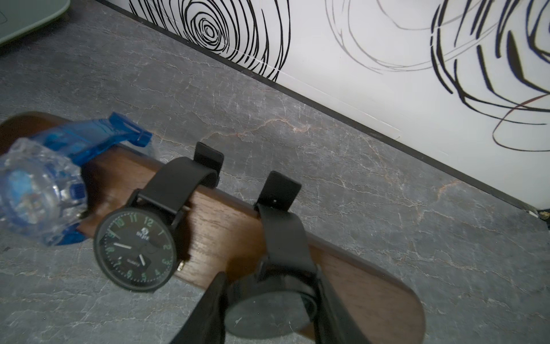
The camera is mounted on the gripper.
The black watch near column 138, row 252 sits 2.5 in from the gripper's fingertips.
